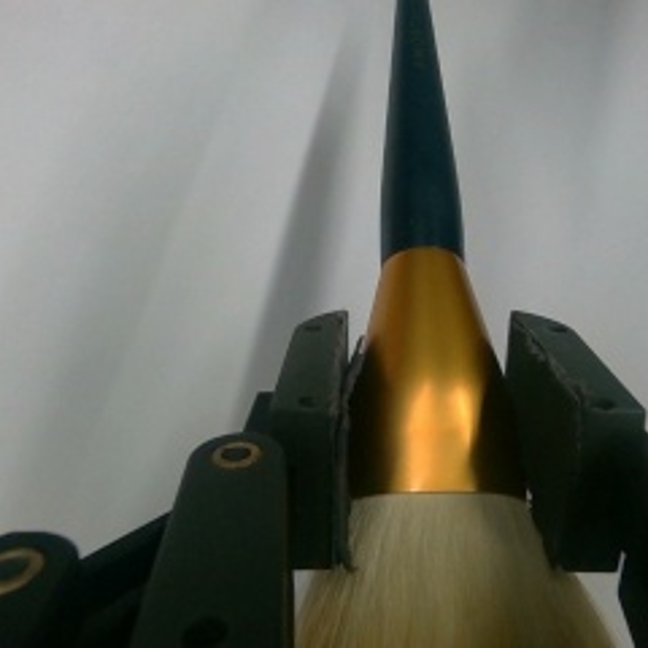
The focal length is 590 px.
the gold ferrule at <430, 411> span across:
0.021 m
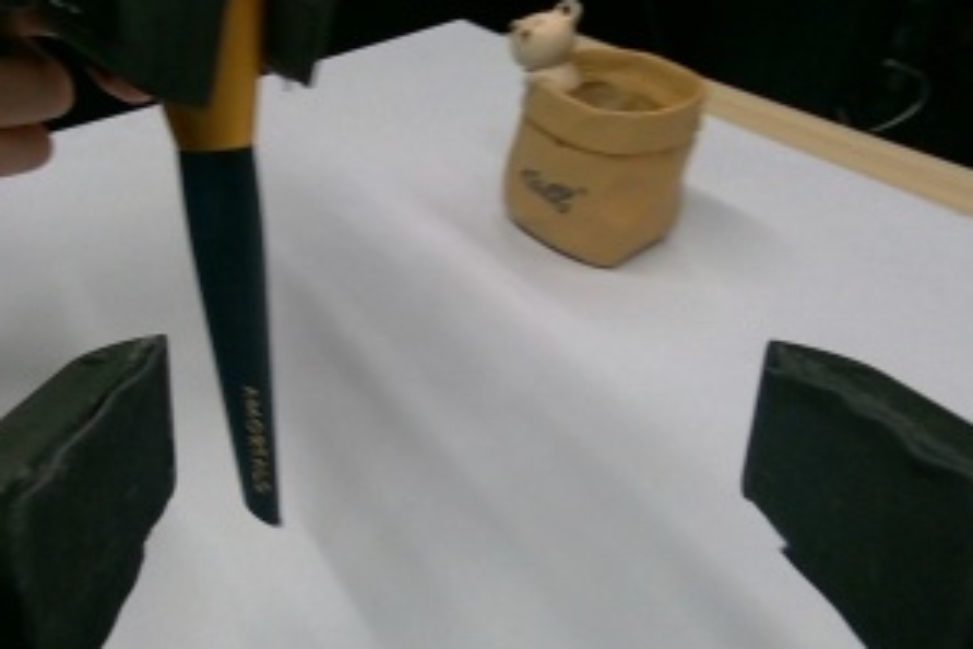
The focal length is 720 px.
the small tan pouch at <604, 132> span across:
0.075 m
